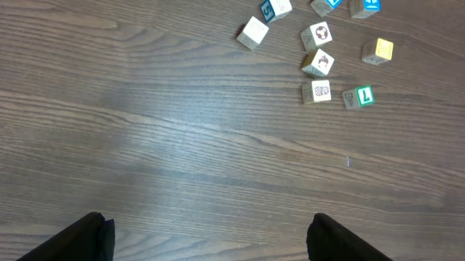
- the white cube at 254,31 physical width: 0.03 m
